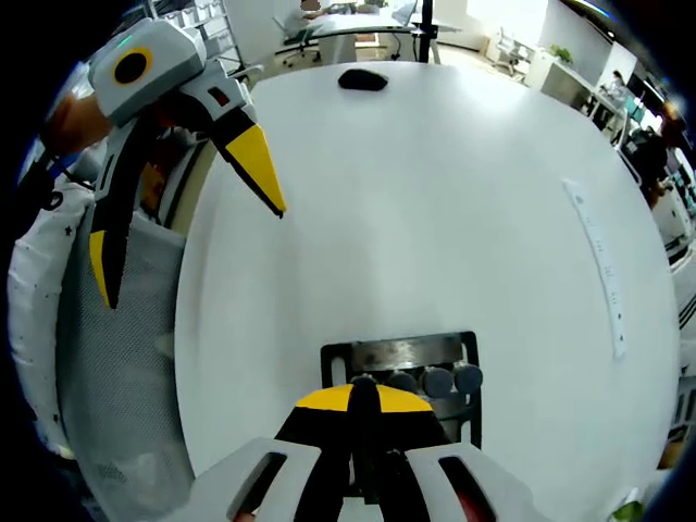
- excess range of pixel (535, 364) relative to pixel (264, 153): 84mm
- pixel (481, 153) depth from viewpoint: 263mm
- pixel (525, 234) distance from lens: 221mm
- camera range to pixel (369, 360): 148mm
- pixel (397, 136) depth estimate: 276mm
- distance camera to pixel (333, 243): 226mm
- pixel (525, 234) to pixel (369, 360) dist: 232mm
